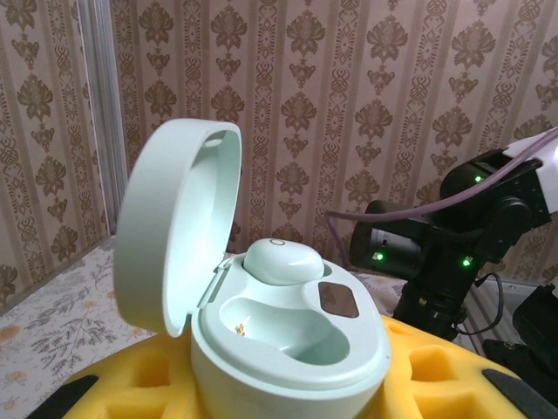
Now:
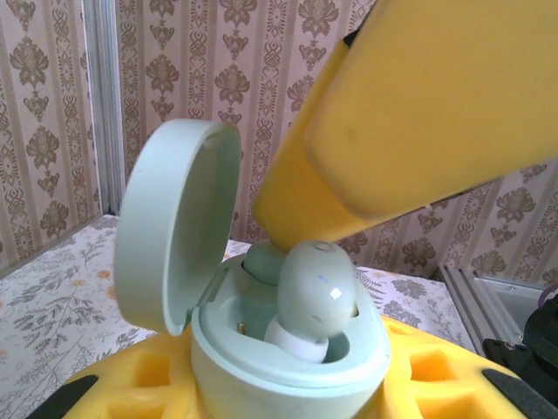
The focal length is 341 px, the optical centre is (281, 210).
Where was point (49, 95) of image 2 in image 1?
[54, 126]
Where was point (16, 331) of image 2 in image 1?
[33, 353]
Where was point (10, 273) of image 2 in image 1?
[26, 298]
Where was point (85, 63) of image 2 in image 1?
[87, 93]
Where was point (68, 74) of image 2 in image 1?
[72, 105]
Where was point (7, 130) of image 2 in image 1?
[17, 163]
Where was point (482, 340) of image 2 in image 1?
[482, 341]
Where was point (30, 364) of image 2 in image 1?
[48, 385]
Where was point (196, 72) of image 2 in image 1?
[193, 95]
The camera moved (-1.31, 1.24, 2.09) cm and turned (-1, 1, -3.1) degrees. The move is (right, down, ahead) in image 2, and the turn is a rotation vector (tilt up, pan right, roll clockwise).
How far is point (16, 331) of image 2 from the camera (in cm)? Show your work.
In image 1: (33, 353)
Lens distortion: small
With the camera's turn undone = (33, 353) rotated by (1, -1, 3.1) degrees = (18, 334)
Parallax in y = 334 − 331 = 3 px, too small to triangulate
Depth by eye ≈ 41.8 cm
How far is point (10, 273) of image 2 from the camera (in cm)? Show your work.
In image 1: (26, 298)
Lens distortion: small
With the camera's turn undone = (26, 298) rotated by (1, -1, 3.1) degrees = (13, 279)
Parallax in y = 279 − 273 = 6 px, too small to triangulate
Depth by eye ≈ 51.5 cm
